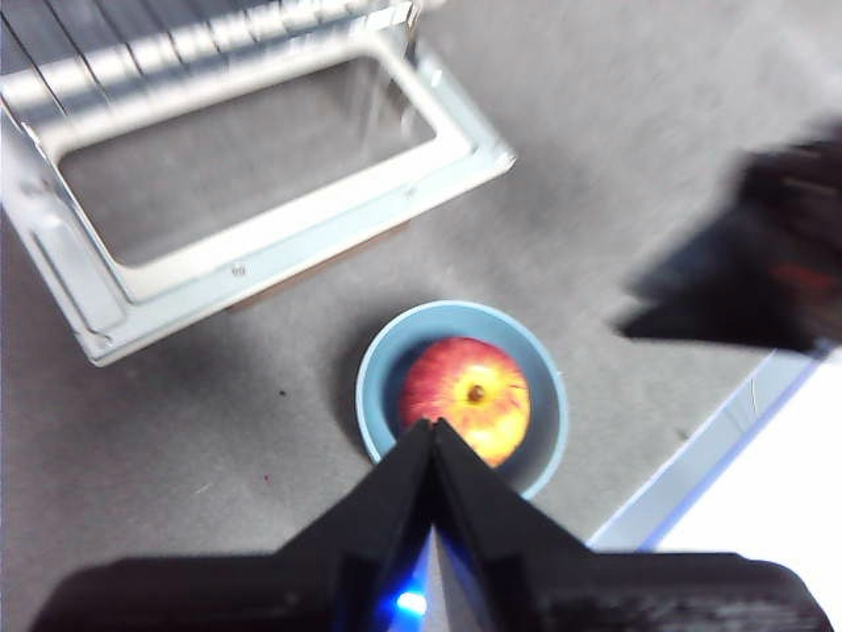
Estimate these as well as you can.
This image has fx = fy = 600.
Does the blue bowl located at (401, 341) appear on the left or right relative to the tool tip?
Left, I think.
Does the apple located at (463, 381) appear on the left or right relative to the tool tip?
Right, I think.
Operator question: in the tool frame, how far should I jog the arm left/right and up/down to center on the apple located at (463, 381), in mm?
Shift 17 millimeters right and 74 millimeters down.
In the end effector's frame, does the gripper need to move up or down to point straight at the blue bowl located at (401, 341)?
It's down in the gripper's frame.
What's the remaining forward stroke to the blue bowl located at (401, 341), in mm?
Around 226 millimeters to go.
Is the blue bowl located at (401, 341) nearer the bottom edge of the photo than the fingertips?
No.
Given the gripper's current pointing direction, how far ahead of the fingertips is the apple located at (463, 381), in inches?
About 7.2 inches.
